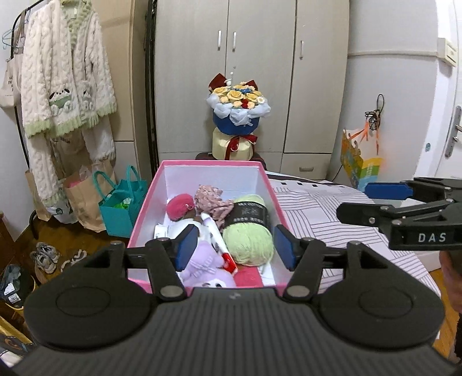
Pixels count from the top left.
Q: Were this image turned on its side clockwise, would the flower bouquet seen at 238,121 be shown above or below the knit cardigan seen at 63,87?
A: below
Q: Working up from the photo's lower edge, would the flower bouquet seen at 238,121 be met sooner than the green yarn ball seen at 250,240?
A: no
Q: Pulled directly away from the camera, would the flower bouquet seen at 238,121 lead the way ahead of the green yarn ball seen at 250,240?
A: yes
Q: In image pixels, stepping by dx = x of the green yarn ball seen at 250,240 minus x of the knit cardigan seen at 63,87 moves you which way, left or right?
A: right
